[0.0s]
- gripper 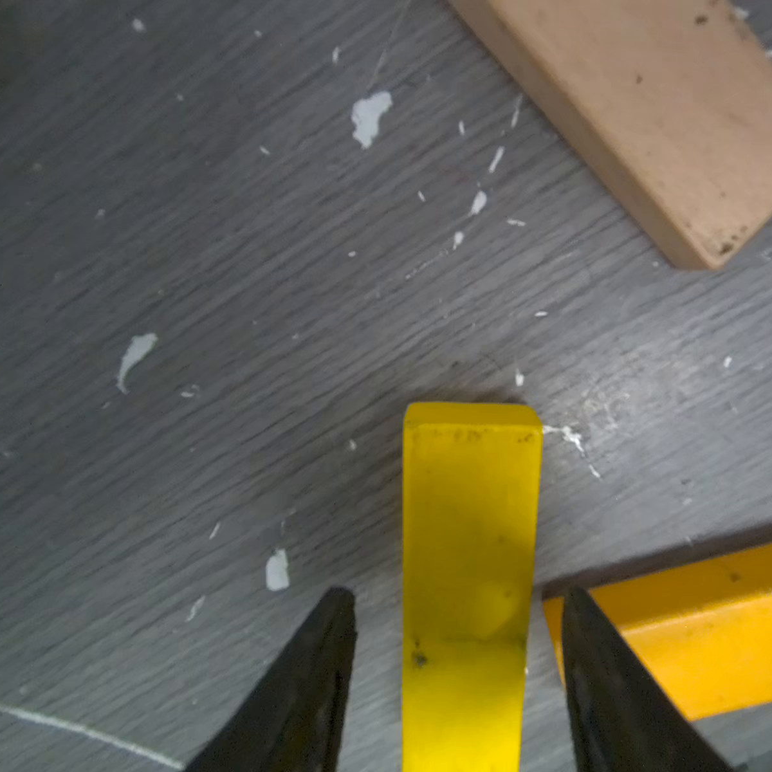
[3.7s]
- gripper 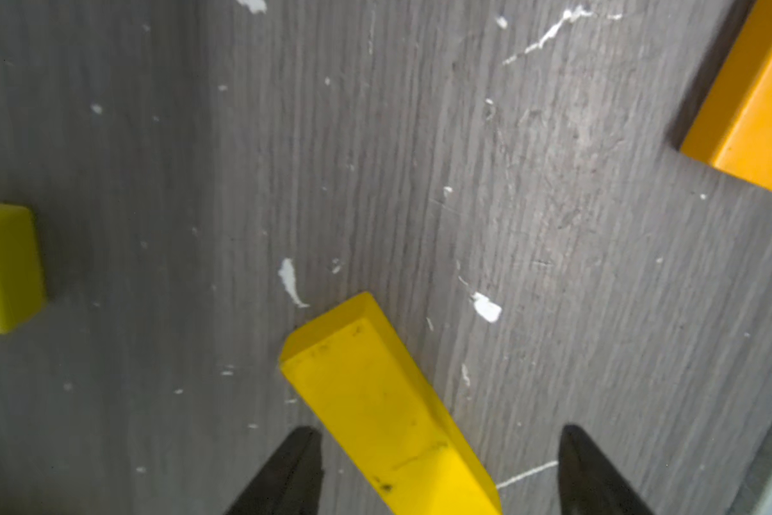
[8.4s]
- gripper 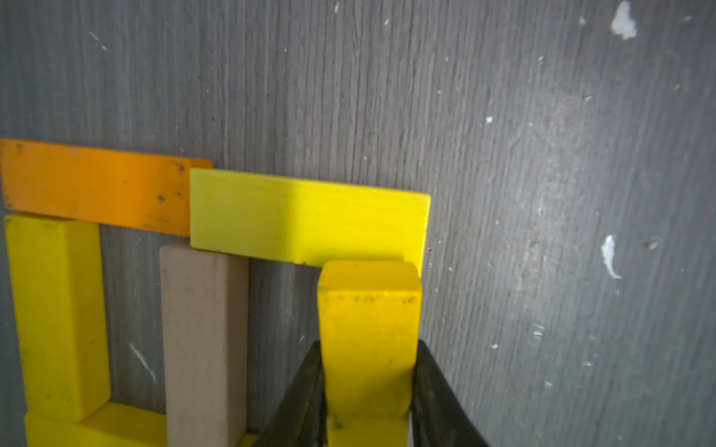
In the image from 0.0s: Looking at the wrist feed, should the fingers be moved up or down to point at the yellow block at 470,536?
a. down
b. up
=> b
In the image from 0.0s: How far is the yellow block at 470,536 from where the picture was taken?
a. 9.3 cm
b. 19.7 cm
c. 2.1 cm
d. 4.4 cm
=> a
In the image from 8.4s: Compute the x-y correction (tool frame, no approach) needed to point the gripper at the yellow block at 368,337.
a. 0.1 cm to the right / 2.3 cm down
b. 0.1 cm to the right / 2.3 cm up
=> b
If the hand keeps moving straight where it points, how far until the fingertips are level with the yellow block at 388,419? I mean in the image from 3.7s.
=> 2.5 cm
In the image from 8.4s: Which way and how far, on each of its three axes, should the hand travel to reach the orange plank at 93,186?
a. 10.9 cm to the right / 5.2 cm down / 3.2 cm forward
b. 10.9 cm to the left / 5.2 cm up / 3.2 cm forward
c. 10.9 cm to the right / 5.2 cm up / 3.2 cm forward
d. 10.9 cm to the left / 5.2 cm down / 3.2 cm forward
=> b
